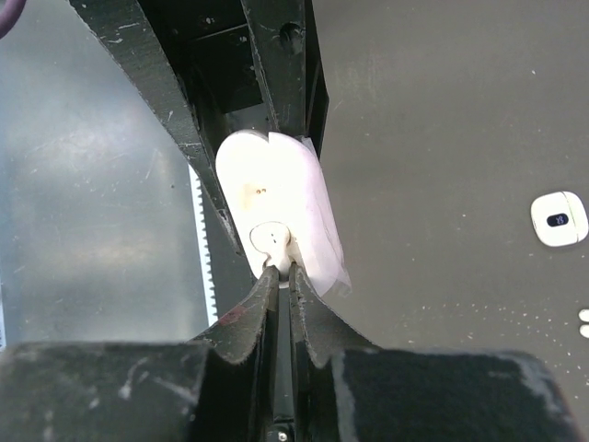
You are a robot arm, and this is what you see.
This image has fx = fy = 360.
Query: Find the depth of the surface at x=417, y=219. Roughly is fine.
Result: Estimated at 0.41 metres.
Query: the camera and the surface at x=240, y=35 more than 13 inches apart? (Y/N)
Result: N.
